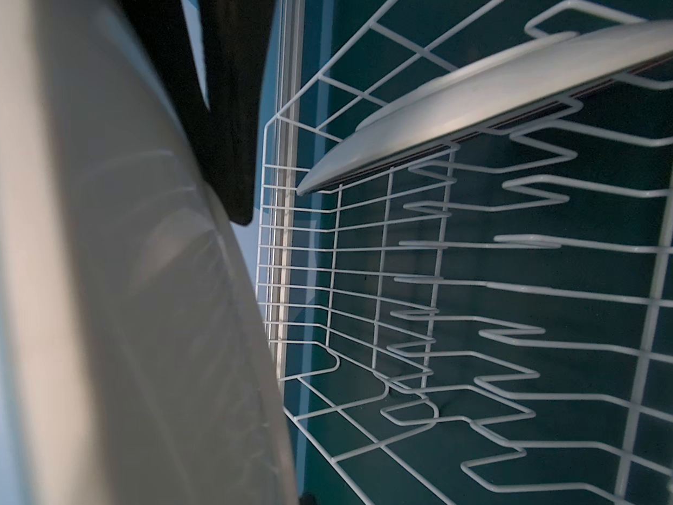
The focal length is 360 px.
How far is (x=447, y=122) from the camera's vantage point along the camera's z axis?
0.162 metres

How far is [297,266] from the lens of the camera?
0.524 m

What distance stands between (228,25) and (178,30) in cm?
3.2

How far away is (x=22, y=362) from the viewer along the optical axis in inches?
1.46

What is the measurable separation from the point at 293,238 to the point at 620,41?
40.1 cm

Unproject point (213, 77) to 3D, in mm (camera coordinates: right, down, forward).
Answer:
(-22, -28, 64)

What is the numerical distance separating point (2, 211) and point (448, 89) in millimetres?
175

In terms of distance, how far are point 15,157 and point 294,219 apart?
49.0cm

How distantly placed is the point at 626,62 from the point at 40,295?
17.2cm

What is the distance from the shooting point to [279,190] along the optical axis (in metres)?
0.514

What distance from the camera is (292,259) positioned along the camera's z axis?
52.2 cm

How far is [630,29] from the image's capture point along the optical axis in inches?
6.29

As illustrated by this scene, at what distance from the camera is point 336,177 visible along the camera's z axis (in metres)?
0.213

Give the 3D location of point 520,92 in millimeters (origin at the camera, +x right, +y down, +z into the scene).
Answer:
(61, -50, 150)

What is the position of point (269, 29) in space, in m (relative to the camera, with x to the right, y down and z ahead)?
(-0.012, -0.034, 0.065)

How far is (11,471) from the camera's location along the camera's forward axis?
0.374m

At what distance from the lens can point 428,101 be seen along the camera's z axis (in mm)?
181
